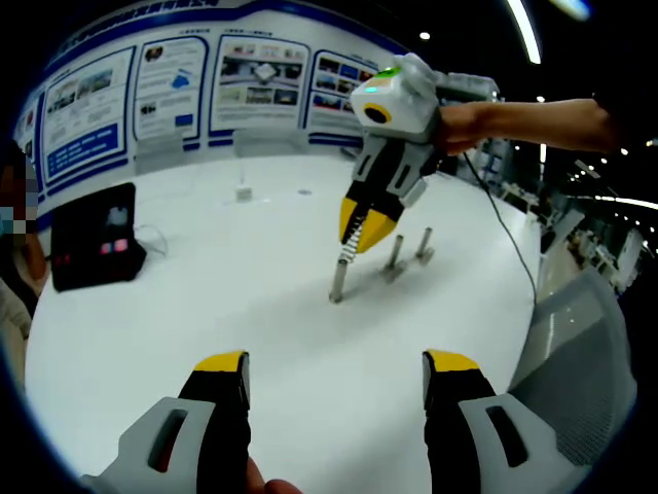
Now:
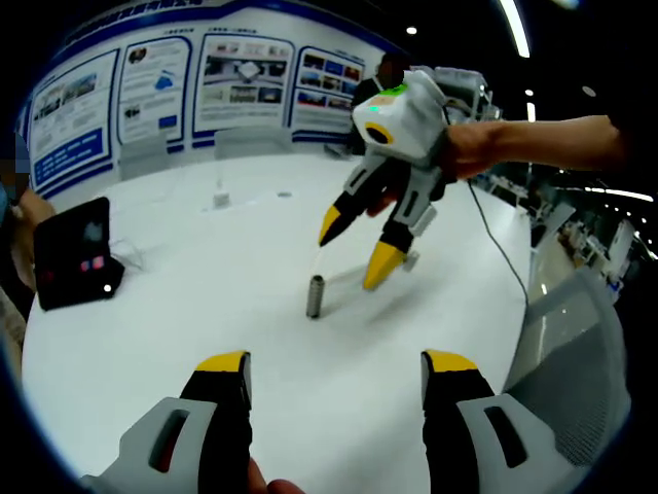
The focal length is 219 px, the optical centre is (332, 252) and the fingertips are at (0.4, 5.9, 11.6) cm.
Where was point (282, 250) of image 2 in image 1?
[302, 242]
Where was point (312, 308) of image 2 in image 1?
[335, 291]
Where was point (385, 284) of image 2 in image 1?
[401, 277]
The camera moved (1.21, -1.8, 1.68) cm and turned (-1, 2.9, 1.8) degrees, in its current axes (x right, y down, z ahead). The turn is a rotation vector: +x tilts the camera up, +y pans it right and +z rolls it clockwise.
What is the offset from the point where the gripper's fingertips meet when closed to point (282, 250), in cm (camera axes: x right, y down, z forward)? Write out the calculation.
In image 1: (302, 242)
Lens distortion: small
Corrected for the turn = (302, 242) rotated by (1, -2.9, -1.8) degrees = (290, 239)
Parallax in y = 239 − 250 = -11 px
Pixels from centre = 239 − 252 = -13 px
Depth = (focal length × move down − pixels from centre × move ahead) ÷ parallax = (219 × (-1.8) − (-13) × 1.68) ÷ (-11) = (-394.2 − (-21.84)) ÷ (-11) = -372.36 ÷ (-11) = 33.9 cm
Right of the camera ≈ -7.9 cm
Down from the camera ≈ -0.3 cm
From the fingertips = (right, down, depth) − fingertips = (-7.9, -0.3, 33.9) − (0.4, 5.9, 11.6) = (-8.3, -6.2, 22.3) cm
Would the fingertips close on that exact spot? no
